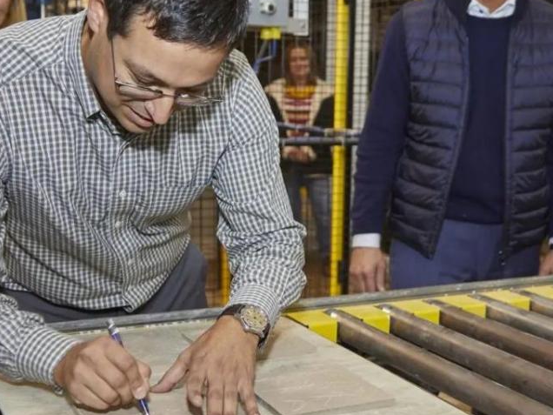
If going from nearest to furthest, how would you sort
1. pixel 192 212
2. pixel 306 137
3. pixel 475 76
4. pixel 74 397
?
pixel 74 397, pixel 475 76, pixel 306 137, pixel 192 212

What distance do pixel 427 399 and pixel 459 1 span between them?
68.9 inches

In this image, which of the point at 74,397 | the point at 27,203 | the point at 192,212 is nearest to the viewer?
the point at 74,397

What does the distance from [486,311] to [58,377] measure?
1.06m

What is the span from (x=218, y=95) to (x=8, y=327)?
65 centimetres

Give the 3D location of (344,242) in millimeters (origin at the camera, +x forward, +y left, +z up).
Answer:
(5127, -402, -205)

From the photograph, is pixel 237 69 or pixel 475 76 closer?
pixel 237 69

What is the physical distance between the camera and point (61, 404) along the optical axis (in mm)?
1448

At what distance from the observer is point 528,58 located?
112 inches

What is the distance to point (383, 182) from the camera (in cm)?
297

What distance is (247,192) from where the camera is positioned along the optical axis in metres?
1.88

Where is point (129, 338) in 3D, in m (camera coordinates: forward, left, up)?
(1.80, 0.30, -0.27)

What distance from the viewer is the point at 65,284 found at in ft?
6.43

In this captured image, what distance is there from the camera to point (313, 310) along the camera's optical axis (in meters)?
2.06

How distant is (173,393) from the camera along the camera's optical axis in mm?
1511

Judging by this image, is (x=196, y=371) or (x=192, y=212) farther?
(x=192, y=212)

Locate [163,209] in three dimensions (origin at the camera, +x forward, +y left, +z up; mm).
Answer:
(1888, 242, -4)

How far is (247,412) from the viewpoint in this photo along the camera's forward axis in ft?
4.56

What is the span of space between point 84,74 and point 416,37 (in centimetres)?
147

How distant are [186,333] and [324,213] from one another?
144 inches

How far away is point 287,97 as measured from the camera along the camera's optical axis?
548 cm

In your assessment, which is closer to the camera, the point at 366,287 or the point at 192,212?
the point at 366,287

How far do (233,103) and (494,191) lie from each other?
131cm
